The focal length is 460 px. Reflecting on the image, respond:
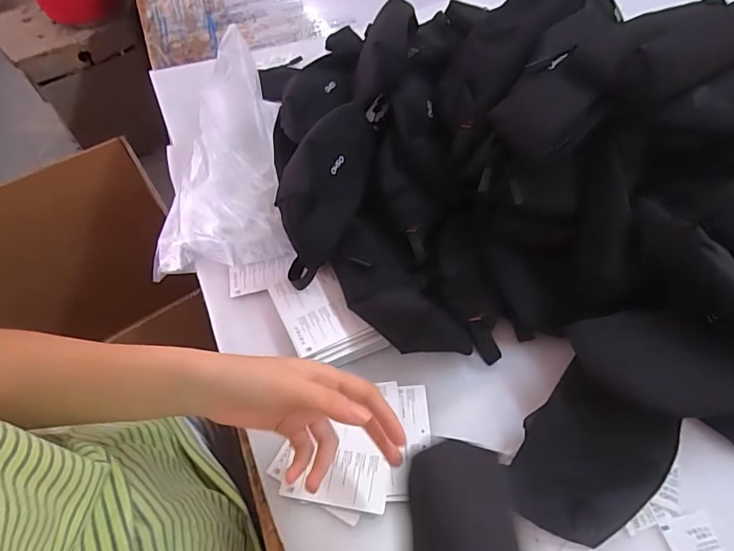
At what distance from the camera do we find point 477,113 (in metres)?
0.481

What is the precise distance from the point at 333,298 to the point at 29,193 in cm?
97.9

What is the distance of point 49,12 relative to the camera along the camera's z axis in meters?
1.500

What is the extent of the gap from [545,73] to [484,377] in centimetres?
29.3

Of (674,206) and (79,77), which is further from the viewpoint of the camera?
(79,77)

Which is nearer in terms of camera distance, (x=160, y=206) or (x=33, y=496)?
(x=33, y=496)

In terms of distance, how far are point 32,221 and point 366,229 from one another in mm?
994

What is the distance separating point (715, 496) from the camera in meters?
0.389

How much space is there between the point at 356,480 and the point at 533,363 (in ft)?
0.677

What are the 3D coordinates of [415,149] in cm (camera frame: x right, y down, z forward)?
(5.3, -13.6, 49.7)

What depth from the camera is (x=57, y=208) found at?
1.085 meters

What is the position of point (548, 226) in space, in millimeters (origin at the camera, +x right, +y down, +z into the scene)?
(176, -47, 447)

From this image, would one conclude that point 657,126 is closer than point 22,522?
No

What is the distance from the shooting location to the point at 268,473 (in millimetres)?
410

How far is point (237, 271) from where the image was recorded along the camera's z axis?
1.792 ft

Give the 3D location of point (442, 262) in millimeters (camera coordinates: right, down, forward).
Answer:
(79, -14, 486)

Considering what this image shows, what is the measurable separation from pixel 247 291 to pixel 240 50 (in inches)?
13.83

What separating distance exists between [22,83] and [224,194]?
2456 millimetres

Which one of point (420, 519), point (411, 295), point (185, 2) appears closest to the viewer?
point (420, 519)

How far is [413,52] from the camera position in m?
0.551

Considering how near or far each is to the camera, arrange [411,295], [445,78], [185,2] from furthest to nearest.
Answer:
1. [185,2]
2. [445,78]
3. [411,295]

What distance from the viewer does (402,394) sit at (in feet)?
1.470

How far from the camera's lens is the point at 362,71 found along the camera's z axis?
0.568 m
